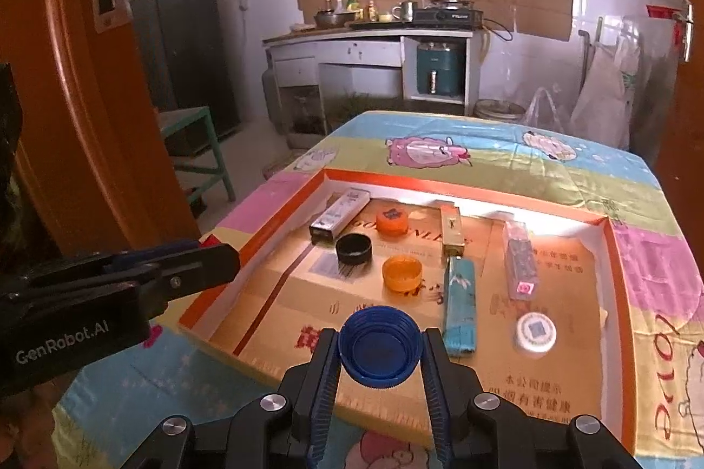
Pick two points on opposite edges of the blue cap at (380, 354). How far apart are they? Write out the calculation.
Actual span ≈ 3.1 cm
Edge pixels: (380, 305), (380, 388)
Span in the image = 388 − 305 = 83 px
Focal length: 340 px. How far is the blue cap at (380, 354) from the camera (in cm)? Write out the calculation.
Depth = focal length × actual span / span in the image = 340 × 3.1 / 83 = 12.7 cm
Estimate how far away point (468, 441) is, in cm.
6.8
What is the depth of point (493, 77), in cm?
169.2
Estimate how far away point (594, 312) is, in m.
0.220
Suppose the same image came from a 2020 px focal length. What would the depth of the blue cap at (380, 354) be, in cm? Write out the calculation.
Depth = focal length × actual span / span in the image = 2020 × 3.1 / 83 = 75.4 cm
